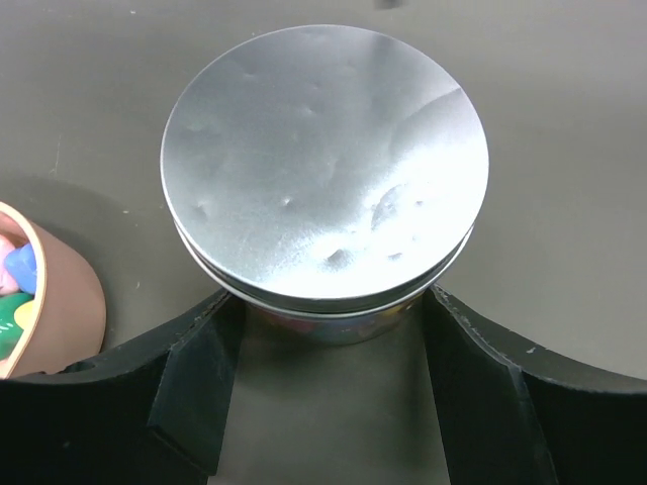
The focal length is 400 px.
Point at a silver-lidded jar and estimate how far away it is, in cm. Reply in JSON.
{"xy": [325, 151], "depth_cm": 9.8}
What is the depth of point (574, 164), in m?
0.175
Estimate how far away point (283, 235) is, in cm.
9.1
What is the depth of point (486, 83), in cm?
19.3
